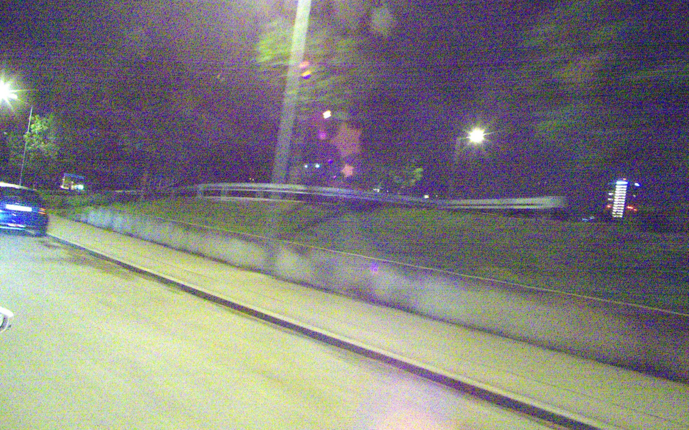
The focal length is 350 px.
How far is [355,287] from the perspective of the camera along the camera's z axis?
25.6 ft

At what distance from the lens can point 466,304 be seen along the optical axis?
653cm

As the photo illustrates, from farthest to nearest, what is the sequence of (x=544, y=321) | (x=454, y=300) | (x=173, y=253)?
1. (x=173, y=253)
2. (x=454, y=300)
3. (x=544, y=321)

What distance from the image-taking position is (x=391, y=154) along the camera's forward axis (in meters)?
21.2

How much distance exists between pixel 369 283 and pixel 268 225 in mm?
4521

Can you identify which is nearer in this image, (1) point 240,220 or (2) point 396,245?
(2) point 396,245

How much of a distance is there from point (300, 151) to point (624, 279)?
920cm

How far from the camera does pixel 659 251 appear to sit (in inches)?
244

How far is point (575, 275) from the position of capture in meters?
6.34

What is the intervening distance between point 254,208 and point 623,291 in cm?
1068

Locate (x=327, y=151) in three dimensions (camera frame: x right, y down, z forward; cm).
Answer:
(-122, -468, 2360)

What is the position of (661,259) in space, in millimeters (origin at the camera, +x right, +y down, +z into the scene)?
(5452, 585, 6119)

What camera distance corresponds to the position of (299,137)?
11.8 meters

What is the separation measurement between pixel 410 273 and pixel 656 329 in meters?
3.80

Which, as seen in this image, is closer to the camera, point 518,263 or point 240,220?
point 518,263

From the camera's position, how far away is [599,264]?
21.4ft

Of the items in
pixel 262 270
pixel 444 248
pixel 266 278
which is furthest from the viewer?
pixel 262 270

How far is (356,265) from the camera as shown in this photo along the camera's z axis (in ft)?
25.8

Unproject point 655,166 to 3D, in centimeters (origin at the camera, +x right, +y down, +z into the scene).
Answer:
(743, -135, 851)

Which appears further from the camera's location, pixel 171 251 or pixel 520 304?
pixel 171 251

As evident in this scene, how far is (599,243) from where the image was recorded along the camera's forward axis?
24.6ft

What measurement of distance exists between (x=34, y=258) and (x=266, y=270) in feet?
17.2

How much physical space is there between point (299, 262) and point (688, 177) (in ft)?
24.9
